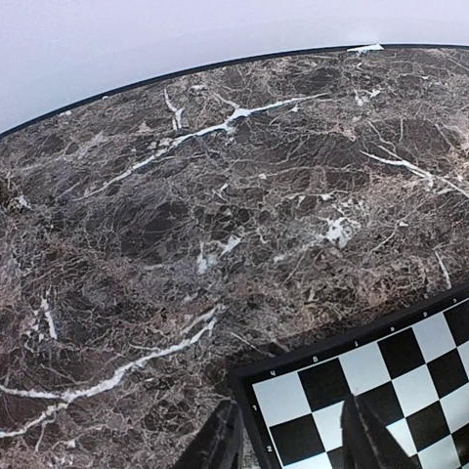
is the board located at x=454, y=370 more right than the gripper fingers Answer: yep
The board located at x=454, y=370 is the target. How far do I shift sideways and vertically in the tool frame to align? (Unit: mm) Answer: 132 millimetres right / 103 millimetres down
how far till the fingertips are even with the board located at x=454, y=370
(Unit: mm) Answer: approximately 103 millimetres
